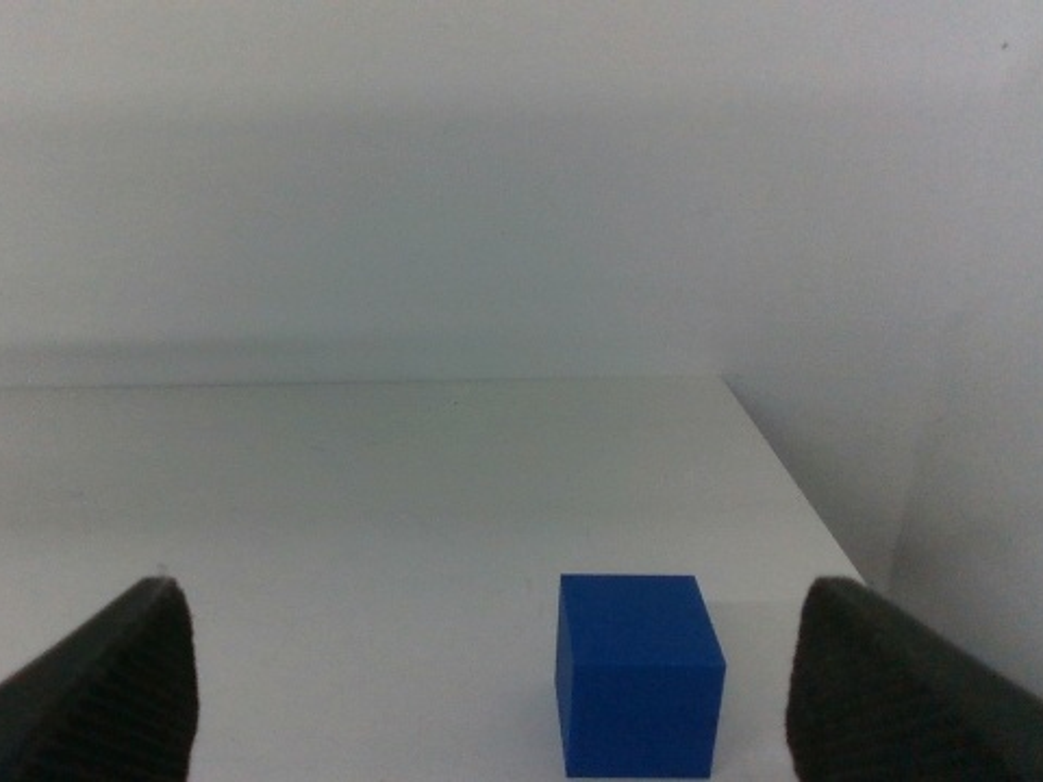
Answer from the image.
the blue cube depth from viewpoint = 310 mm.
